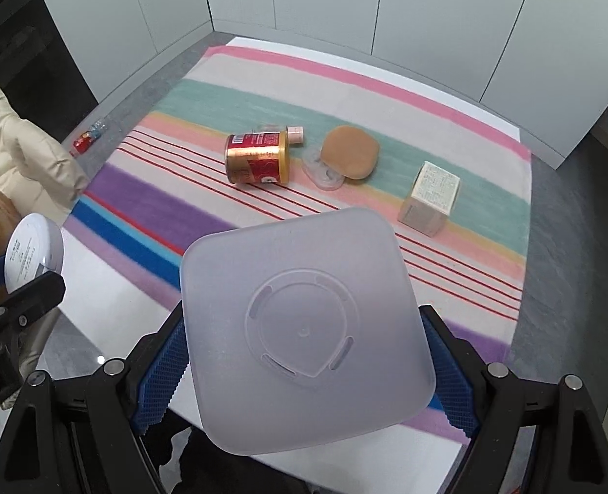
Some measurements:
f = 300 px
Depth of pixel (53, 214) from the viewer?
About 37.2 centimetres.
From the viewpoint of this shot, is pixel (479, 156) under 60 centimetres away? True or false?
True.
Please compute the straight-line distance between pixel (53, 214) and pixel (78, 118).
About 86.9 centimetres.
